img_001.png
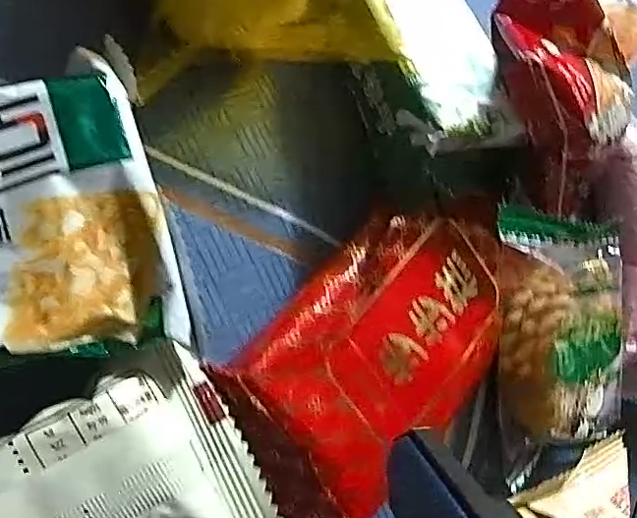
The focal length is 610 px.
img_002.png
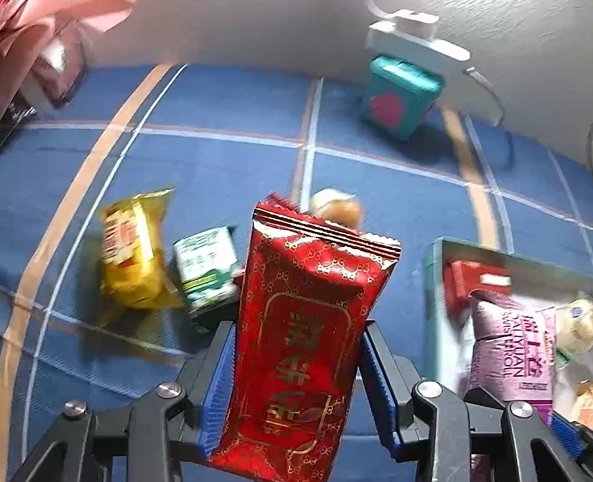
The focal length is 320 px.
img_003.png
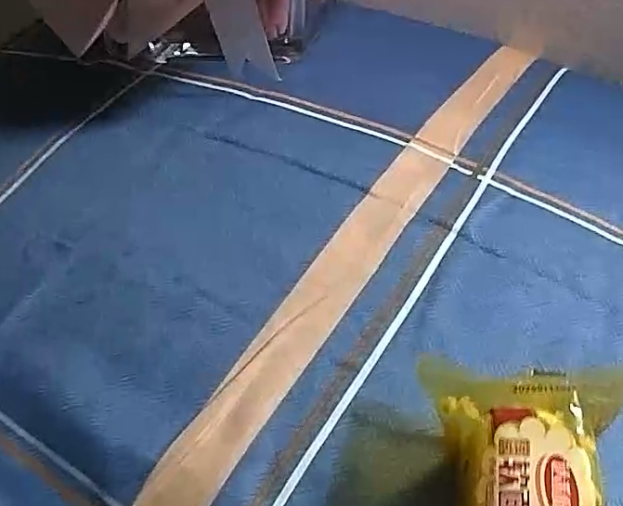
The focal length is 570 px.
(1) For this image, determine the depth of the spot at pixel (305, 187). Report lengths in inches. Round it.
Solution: 11 inches from the camera.
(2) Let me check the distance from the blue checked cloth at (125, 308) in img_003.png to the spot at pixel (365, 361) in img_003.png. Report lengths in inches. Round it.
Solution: The distance is about 4 inches.
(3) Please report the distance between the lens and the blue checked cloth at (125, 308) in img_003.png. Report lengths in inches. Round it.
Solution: Depth: 9 inches.
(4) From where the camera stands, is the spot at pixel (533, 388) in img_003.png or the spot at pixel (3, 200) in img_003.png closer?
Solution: The spot at pixel (533, 388) in img_003.png.
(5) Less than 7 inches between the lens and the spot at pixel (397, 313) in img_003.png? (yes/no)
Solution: no
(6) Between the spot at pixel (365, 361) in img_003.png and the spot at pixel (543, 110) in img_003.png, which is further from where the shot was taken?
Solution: The spot at pixel (543, 110) in img_003.png is the farther one.
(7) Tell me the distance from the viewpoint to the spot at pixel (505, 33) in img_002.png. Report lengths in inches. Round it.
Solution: Looks like 12 inches.
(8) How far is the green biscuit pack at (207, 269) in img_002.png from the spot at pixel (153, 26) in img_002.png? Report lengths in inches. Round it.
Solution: It's about 15 inches.
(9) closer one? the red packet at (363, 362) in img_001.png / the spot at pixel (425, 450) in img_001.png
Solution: Closer: the spot at pixel (425, 450) in img_001.png
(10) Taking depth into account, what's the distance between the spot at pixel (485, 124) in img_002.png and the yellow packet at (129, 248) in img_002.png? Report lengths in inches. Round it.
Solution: My estimate is 21 inches.
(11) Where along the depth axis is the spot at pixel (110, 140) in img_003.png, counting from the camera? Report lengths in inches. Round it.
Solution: Around 13 inches.
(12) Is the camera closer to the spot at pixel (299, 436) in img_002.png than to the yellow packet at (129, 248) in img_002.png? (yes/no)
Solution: yes
